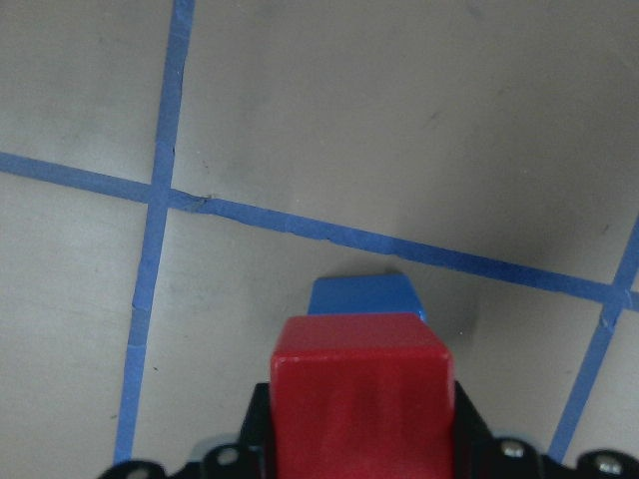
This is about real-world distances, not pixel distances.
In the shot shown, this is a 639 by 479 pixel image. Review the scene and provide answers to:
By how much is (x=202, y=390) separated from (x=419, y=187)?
160mm

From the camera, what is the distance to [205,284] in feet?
0.794

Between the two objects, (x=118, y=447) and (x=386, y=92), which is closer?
(x=386, y=92)

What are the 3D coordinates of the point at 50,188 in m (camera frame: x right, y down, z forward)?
(-0.137, -0.026, 0.234)

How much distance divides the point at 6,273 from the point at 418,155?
222 mm

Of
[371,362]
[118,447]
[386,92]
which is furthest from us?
[118,447]

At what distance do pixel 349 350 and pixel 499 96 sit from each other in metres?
0.152

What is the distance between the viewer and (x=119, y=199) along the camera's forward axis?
0.233 m

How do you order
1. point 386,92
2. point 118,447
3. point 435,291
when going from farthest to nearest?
1. point 118,447
2. point 435,291
3. point 386,92

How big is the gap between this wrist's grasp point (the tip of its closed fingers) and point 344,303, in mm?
47

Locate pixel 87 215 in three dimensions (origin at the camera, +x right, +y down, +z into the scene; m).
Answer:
(-0.119, -0.012, 0.236)

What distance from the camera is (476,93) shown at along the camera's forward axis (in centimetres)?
21.6

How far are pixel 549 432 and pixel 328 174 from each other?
18.6 centimetres

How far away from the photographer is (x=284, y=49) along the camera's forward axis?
0.215 meters

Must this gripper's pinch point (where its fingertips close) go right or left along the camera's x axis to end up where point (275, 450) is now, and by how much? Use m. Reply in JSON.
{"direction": "left", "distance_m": 0.025}

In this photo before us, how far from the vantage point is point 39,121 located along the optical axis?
0.226 m

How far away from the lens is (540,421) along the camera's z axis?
0.252 metres

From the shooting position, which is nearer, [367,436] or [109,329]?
[367,436]

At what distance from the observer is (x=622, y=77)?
0.212 meters

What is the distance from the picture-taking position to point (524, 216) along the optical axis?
0.227m

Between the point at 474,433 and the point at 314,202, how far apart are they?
0.449 feet

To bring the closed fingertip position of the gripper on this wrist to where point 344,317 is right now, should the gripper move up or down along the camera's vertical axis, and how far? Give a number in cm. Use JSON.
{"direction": "up", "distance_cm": 3.0}

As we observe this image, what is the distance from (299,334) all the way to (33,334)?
187 millimetres

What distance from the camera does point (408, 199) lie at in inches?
8.97

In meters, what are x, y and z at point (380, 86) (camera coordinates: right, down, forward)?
(0.028, -0.072, 0.217)

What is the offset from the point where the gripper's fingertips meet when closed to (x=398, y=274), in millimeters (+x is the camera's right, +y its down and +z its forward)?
(27, -40, 75)

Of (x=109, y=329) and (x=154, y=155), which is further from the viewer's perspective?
(x=109, y=329)
